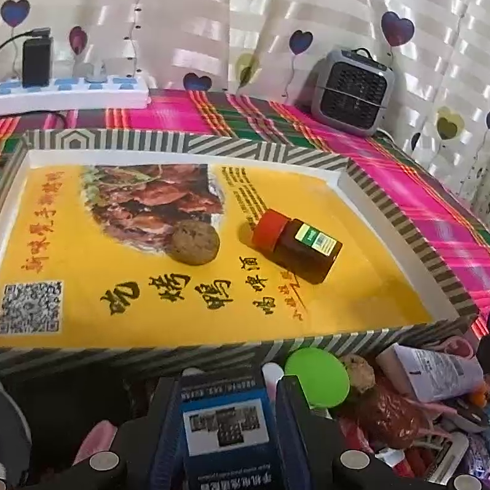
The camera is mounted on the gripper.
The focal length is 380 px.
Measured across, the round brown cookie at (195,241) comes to 3 centimeters.
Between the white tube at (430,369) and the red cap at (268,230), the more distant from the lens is the red cap.
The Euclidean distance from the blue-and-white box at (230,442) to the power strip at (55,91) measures 46 centimeters.
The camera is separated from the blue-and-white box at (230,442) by 13 centimeters.
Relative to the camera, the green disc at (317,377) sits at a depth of 17 centimeters.
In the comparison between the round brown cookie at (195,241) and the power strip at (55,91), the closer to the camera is the round brown cookie.
